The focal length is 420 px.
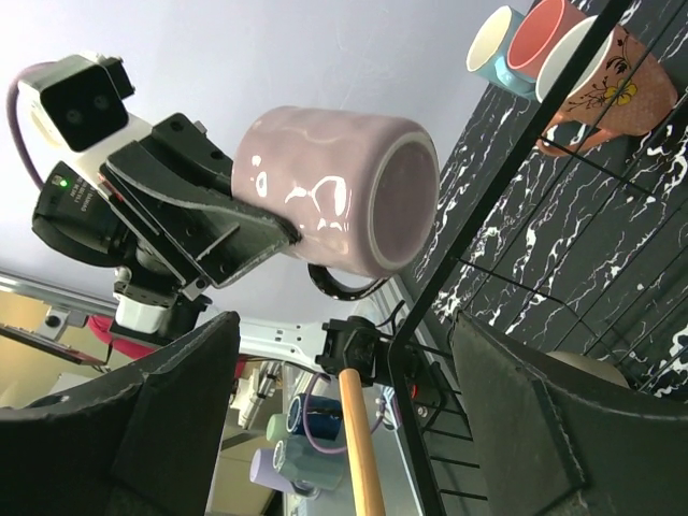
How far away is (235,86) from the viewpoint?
71.1 centimetres

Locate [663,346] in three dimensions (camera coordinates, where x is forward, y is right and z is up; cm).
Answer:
(32.2, 24.4, -6.5)

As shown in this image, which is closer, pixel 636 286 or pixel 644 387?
pixel 644 387

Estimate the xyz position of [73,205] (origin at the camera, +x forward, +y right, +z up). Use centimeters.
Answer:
(29.8, -19.7, 4.1)

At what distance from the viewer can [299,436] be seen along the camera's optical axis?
29.93 inches

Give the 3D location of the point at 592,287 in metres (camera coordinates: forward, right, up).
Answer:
(0.398, 0.233, -0.024)

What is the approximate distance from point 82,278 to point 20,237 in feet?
0.411

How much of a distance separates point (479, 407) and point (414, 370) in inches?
19.93

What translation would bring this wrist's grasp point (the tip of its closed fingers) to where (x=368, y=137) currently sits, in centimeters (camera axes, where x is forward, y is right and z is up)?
(4.1, 1.1, 7.6)

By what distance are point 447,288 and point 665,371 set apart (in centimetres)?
33.3

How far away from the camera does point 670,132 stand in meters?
0.377

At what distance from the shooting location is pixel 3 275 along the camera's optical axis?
0.788 metres

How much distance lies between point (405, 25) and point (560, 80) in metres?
0.489

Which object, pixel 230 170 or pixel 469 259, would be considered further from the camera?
pixel 469 259

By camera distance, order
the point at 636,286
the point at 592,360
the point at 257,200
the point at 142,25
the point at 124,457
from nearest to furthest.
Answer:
the point at 124,457 < the point at 257,200 < the point at 592,360 < the point at 636,286 < the point at 142,25

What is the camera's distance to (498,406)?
0.102 meters

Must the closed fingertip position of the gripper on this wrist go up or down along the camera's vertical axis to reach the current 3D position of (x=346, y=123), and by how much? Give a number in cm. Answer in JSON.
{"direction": "up", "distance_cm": 8.7}

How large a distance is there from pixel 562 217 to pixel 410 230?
31.7cm

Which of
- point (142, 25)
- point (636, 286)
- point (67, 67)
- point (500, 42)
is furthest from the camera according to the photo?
point (142, 25)

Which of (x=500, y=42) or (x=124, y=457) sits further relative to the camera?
(x=500, y=42)

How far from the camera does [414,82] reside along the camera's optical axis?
74.1cm

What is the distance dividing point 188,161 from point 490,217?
17.74 inches

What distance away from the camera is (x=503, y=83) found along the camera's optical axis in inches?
19.83

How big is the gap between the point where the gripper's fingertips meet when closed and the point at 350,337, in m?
0.425

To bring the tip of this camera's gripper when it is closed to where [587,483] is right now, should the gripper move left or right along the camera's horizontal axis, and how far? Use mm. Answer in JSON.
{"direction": "right", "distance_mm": 39}

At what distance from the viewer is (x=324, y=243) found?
0.668ft

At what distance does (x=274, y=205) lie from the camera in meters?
0.211
